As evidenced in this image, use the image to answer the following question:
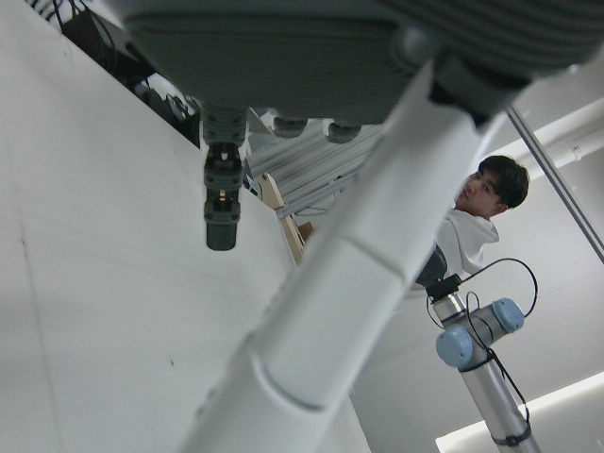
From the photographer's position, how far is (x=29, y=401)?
1.099 ft

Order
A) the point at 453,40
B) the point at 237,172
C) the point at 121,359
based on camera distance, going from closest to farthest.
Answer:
the point at 453,40, the point at 237,172, the point at 121,359

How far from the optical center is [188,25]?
0.082m

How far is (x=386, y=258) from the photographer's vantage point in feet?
0.235

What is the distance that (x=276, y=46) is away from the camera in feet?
0.278

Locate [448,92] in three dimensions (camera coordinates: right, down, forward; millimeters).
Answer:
(25, -22, 74)

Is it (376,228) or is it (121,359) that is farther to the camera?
(121,359)

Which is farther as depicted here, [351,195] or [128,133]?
[128,133]

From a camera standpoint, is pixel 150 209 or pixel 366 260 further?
pixel 150 209

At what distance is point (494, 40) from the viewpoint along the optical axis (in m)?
0.065

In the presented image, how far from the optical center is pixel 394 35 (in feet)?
0.256

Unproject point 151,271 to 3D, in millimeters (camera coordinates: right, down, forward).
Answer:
(-204, 63, 584)

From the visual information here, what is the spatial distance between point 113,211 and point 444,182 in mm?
562

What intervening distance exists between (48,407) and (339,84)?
0.376m

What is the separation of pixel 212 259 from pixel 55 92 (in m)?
0.374

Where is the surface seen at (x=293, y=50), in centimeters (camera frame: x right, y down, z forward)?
(-0.2, -3.4, 8.6)

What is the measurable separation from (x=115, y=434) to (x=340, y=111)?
1.352 ft

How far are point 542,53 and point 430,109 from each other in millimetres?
18

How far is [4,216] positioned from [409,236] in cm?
43.4

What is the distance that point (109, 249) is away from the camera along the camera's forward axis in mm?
520

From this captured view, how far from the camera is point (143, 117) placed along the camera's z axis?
2.641 ft

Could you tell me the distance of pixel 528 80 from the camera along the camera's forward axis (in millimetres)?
70

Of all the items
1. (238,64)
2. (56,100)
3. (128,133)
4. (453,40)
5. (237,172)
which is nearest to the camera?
(453,40)
